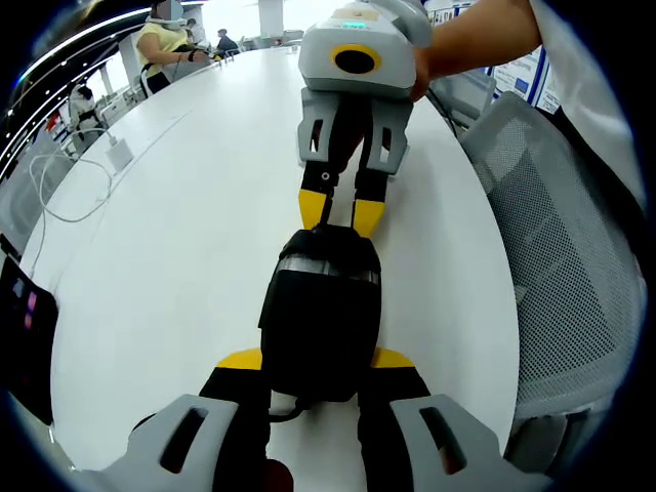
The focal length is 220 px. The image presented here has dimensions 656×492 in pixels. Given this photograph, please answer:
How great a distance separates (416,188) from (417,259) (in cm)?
9.7

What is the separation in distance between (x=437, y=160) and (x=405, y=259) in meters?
0.188

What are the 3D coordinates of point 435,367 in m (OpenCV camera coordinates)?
(0.088, 0.094, 0.136)

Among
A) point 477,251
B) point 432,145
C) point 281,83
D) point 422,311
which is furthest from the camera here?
point 281,83

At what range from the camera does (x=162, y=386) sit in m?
0.115

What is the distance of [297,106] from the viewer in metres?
0.350

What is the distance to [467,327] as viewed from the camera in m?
0.151

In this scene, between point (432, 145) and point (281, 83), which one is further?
point (281, 83)

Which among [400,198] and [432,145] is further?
[432,145]

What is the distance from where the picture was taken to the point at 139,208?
0.211 m

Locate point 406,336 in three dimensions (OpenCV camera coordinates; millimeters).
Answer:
(65, 68, 150)

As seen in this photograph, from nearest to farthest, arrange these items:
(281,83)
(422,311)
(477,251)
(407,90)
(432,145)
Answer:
1. (407,90)
2. (422,311)
3. (477,251)
4. (432,145)
5. (281,83)

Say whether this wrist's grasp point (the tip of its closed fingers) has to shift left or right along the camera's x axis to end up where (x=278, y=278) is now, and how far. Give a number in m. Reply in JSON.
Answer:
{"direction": "left", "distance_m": 0.019}

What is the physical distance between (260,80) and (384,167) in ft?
1.990

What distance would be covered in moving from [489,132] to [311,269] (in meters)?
0.396

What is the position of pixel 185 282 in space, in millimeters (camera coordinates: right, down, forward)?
(-124, 30, 165)

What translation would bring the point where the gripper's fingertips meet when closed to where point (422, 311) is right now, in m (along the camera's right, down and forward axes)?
(0.078, -0.007, 0.045)

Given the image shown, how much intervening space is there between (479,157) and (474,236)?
19.8 cm

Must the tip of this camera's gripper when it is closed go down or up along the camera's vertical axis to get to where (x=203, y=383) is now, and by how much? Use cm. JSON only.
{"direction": "down", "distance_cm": 4.4}

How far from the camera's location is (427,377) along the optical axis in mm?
132

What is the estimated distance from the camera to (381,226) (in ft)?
0.661

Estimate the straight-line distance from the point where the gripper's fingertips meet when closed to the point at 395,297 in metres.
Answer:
0.077

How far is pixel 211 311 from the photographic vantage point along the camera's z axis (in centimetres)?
15.4

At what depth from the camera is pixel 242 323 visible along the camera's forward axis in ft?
0.496

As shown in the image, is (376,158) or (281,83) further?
(281,83)

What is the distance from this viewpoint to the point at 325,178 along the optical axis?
157mm

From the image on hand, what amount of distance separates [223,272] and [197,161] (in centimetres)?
19.4
